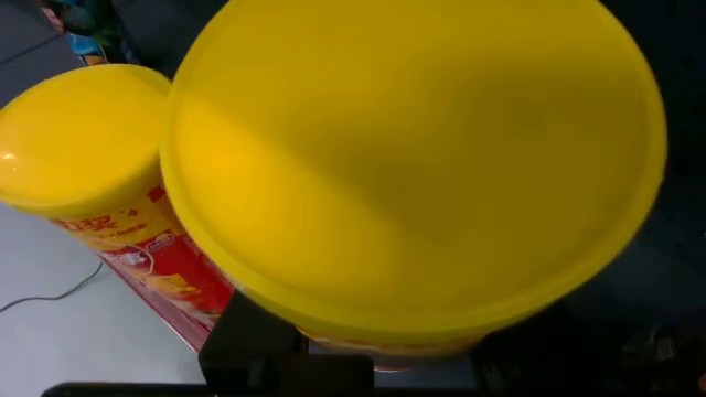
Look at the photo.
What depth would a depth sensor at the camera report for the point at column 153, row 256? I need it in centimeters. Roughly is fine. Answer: Depth: 15 centimetres.
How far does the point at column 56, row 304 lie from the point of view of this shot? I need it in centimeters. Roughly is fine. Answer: I'd estimate 121 centimetres.
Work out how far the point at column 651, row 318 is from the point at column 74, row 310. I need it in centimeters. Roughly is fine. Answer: ~150 centimetres
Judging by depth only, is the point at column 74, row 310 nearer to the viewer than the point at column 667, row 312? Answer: no
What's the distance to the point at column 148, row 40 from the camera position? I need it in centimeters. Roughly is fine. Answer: Close to 49 centimetres.
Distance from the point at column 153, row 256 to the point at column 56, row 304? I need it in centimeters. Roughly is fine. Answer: Looks like 143 centimetres.
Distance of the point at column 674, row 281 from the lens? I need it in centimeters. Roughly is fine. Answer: It's about 32 centimetres away.
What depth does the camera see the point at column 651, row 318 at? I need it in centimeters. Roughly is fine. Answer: The depth is 30 centimetres.
